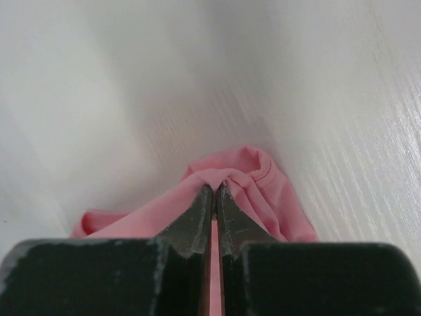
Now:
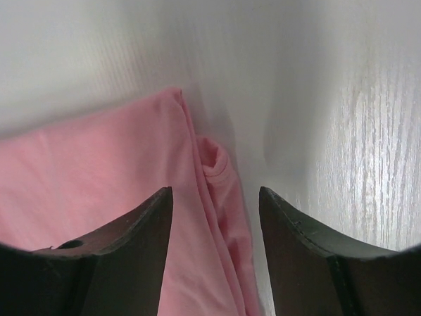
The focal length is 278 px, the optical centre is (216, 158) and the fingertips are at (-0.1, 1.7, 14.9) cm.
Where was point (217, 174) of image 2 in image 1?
[265, 175]
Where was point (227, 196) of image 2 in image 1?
[280, 196]
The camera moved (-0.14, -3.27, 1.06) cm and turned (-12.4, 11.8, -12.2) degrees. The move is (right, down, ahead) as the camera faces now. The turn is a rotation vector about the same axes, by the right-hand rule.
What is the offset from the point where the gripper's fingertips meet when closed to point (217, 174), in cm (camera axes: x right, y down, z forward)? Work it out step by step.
Match in image 1: (265, 175)
Lens distortion: small
Without the rotation = (265, 175) rotated by (12.4, -11.8, 12.2) degrees = (209, 119)
Disparity in y = 119 - 174 = -55 px
Pixels from centre = 119 - 158 = -39 px
Depth = (focal length · move down - pixels from centre · move ahead) / disparity = (278 · (-3.27) - (-39) · 1.06) / (-55) = (-909.06 - (-41.34)) / (-55) = -867.72 / (-55) = 15.8 cm
Right of the camera = (x - centre x) · depth / focal length = (217 - 216) · 15.8 / 278 = 0.1 cm
Down from the camera = (y - centre y) · depth / focal length = (174 - 158) · 15.8 / 278 = 0.9 cm
Offset = (right, down, depth) - fingertips = (0.1, 0.9, 15.8) - (-0.1, 1.7, 14.9) = (0.2, -0.8, 0.9) cm
Is that point where the fingertips would close? maybe
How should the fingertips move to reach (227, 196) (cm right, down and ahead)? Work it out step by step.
Match in image 1: (280, 196)
Lens distortion: small
Without the rotation = (280, 196) rotated by (12.4, -11.8, 12.2) degrees = (219, 142)
Disparity in y = 142 - 196 = -54 px
Pixels from centre = 142 - 158 = -16 px
Depth = (focal length · move down - pixels from centre · move ahead) / disparity = (278 · (-3.27) - (-16) · 1.06) / (-54) = (-909.06 - (-16.96)) / (-54) = -892.1 / (-54) = 16.5 cm
Right of the camera = (x - centre x) · depth / focal length = (227 - 216) · 16.5 / 278 = 0.7 cm
Down from the camera = (y - centre y) · depth / focal length = (196 - 158) · 16.5 / 278 = 2.3 cm
Offset = (right, down, depth) - fingertips = (0.7, 2.3, 16.5) - (-0.1, 1.7, 14.9) = (0.8, 0.6, 1.6) cm
Is that point where the fingertips would close? maybe
